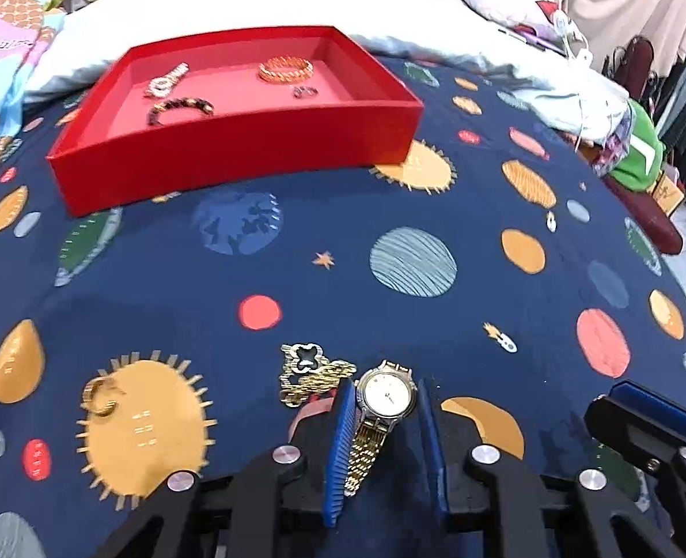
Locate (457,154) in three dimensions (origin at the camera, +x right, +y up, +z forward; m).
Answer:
(0.093, 0.106, 0.273)

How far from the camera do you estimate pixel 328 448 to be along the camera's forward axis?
0.082m

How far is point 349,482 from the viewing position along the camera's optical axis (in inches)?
4.75

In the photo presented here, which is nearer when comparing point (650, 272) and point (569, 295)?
point (569, 295)

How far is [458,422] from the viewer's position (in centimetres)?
8.9

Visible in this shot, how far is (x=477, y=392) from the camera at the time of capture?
151 millimetres

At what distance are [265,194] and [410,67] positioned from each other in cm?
32.6

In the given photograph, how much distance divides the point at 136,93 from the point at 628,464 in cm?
51.4

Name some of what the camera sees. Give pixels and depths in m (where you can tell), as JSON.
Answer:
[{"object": "black clover pendant", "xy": [307, 366], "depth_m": 0.151}, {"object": "planet-print bedspread", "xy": [442, 277], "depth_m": 0.190}, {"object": "red tray", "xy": [247, 151], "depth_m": 0.200}, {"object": "orange-gold bangle", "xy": [285, 69]}, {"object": "dark beaded bracelet", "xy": [180, 108]}, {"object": "pearl-like bracelet", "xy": [165, 81]}]

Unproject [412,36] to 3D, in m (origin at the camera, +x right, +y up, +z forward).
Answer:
(0.088, 0.349, 0.415)

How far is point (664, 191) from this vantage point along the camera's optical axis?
5.041ft

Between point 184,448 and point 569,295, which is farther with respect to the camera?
point 569,295

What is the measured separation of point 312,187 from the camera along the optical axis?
21.9 cm

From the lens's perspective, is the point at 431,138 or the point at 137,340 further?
the point at 431,138

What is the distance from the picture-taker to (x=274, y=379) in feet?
0.482

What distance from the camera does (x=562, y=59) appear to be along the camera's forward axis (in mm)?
692

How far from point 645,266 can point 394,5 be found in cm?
72.0

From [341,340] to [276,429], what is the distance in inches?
1.99
